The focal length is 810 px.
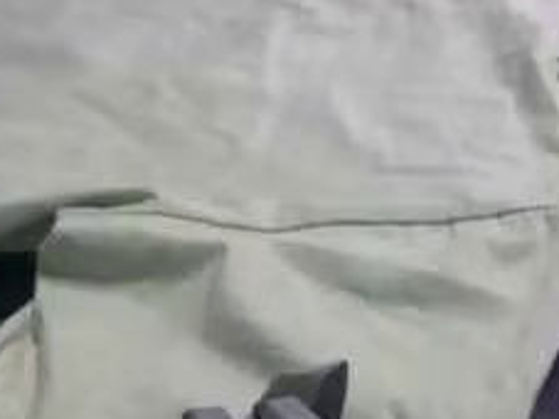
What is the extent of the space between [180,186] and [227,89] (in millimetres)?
71

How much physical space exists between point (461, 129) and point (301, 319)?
0.11 metres

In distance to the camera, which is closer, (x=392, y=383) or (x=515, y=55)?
(x=392, y=383)

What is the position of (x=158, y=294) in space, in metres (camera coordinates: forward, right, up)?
(0.287, -0.038, -0.028)

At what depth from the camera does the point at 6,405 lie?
263mm

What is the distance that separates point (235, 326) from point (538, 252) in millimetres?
100

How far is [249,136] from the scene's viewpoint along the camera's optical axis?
35.0cm

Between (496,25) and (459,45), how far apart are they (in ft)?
0.07

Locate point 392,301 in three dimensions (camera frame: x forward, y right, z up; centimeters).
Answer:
(26.1, 3.7, -3.0)

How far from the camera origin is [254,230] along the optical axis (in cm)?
29.8

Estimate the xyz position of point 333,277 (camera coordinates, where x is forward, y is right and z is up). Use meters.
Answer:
(0.271, 0.019, -0.022)

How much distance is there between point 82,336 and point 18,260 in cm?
7.1

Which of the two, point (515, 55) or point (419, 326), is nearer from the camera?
point (419, 326)

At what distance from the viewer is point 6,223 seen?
330 mm

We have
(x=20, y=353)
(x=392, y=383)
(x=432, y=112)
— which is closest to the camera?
(x=392, y=383)

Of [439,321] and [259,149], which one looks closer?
[439,321]

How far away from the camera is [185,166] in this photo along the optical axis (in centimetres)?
34.1

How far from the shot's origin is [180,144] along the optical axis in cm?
35.5

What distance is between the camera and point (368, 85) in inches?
14.20

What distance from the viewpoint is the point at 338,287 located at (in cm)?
26.9

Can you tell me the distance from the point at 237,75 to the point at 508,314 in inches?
7.72

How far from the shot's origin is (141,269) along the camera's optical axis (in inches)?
11.59

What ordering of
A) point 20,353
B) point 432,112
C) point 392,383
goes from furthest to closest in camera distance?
point 432,112 → point 20,353 → point 392,383
